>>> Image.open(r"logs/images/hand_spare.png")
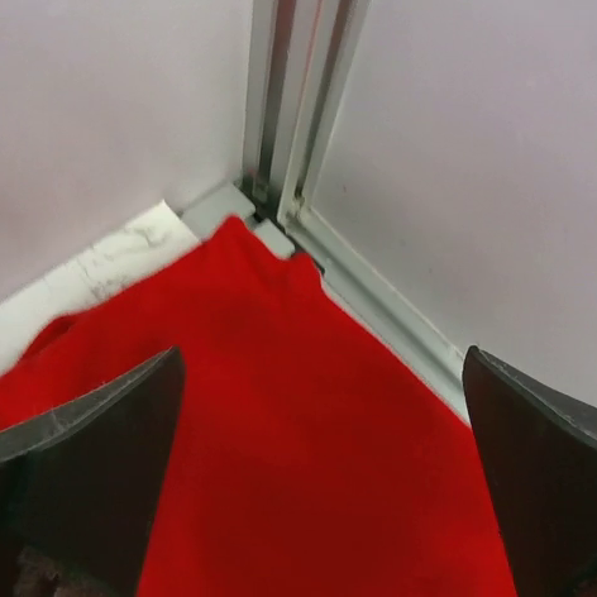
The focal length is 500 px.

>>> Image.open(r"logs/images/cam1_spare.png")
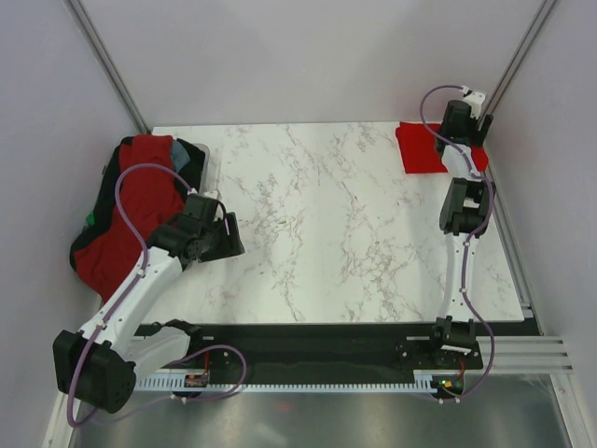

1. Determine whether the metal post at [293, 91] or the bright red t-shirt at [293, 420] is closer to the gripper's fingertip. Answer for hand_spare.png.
The bright red t-shirt
